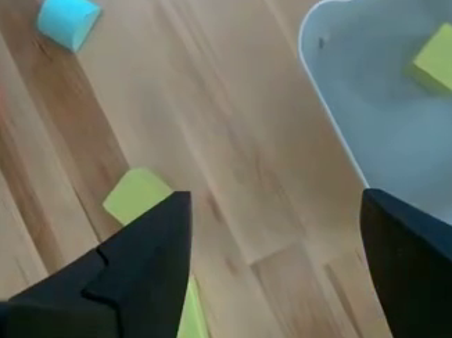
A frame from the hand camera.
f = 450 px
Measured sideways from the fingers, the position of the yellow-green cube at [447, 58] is 111 mm to the right.
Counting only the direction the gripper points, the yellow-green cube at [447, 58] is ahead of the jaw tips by 165 mm.
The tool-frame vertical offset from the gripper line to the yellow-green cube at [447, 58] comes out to 3 mm up.
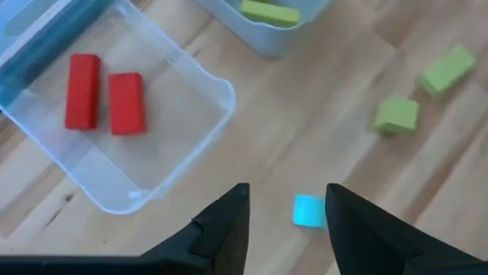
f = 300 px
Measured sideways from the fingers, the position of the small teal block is 33 mm to the right.
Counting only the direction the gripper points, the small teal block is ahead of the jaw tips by 165 mm.
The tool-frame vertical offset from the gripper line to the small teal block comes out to 109 mm down.
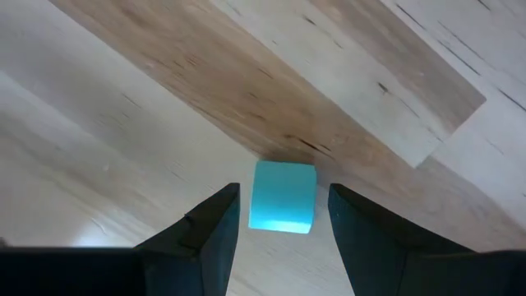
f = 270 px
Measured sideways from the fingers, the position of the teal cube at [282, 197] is 2 mm to the left.
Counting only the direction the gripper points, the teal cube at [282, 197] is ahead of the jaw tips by 11 mm.
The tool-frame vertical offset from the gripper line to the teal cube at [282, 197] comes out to 7 mm down.
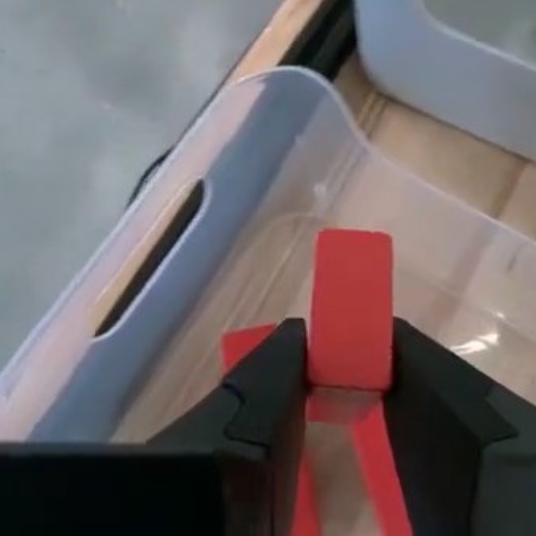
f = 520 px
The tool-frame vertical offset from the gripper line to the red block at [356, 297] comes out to 17 mm up.
